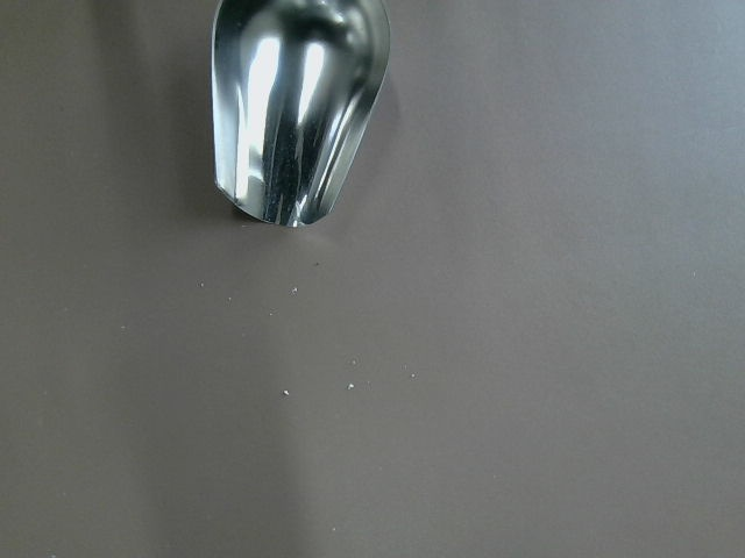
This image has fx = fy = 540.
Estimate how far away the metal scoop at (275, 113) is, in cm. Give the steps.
True size ≈ 9.1 cm
Edges: (211, 113), (371, 113)
Apparent size = 371 − 211 = 160 px
Distance = focal length × true size ÷ apparent size = 540 × 9.1 ÷ 160 = 30.7 cm
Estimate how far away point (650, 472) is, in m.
0.332
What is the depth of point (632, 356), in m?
0.332
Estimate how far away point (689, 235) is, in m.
0.334
